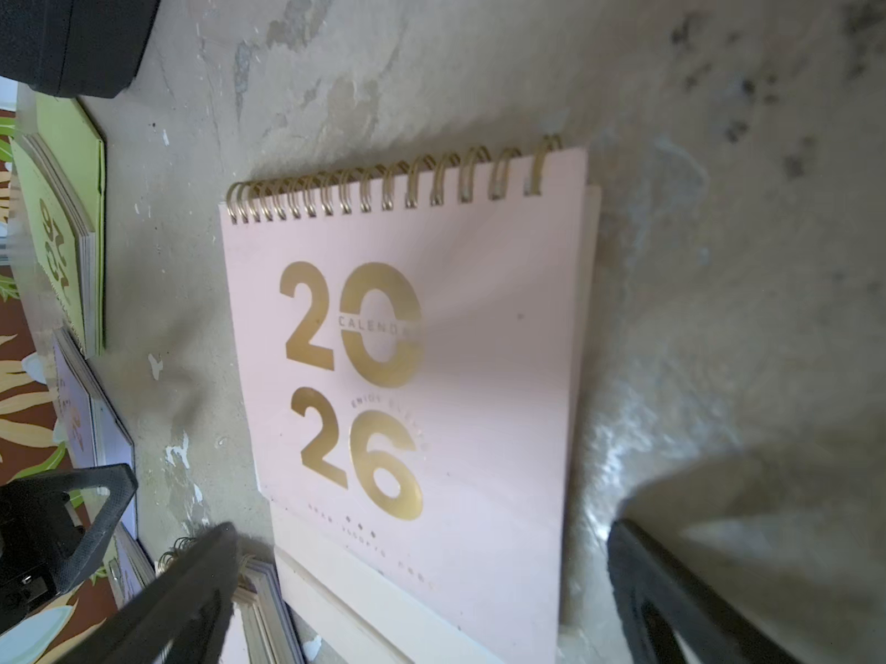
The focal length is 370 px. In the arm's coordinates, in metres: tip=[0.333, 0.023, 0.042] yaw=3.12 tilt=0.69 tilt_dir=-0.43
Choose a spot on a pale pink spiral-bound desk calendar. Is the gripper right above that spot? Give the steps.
Pale pink spiral-bound desk calendar: pixel (492, 261)
Going straight down, the gripper lands at: (468, 498)
Gap right in the image ≈ 0.006 m
Gap up in the image ≈ 0.066 m
Image right, in the arm's axes = (cos(yaw), sin(yaw)) = (cos(3.12), sin(3.12)) = (-1.000, 0.022)
Image up, in the arm's axes = (-sin(yaw), cos(yaw)) = (-0.022, -1.000)
Move = gap right × image right + gap up × image up = 0.006 × (-1.000, 0.022) + 0.066 × (-0.022, -1.000) = (-0.007, -0.066) m
New position = tip + move = (0.333, 0.023) + (-0.007, -0.066) = (0.326, -0.043) m
Length of the move = √((-0.007)² + (-0.066)²) = 0.066 m
Lined up (within 0.02 m)? 0.066 ≥ 0.02, so no
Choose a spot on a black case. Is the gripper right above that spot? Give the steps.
Black case: pixel (67, 47)
Going straight down, the gripper lands at: (468, 498)
Gap right in the image ≈ -0.212 m
Gap up in the image ≈ 0.157 m
Image right, in the arm's axes = (cos(yaw), sin(yaw)) = (cos(3.12), sin(3.12)) = (-1.000, 0.022)
Image up, in the arm's axes = (-sin(yaw), cos(yaw)) = (-0.022, -1.000)
Move = gap right × image right + gap up × image up = -0.212 × (-1.000, 0.022) + 0.157 × (-0.022, -1.000) = (0.209, -0.162) m
New position = tip + move = (0.333, 0.023) + (0.209, -0.162) = (0.542, -0.139) m
Length of the move = √(0.209² + (-0.162)²) = 0.264 m
Lined up (within 0.02 m)? 0.264 ≥ 0.02, so no
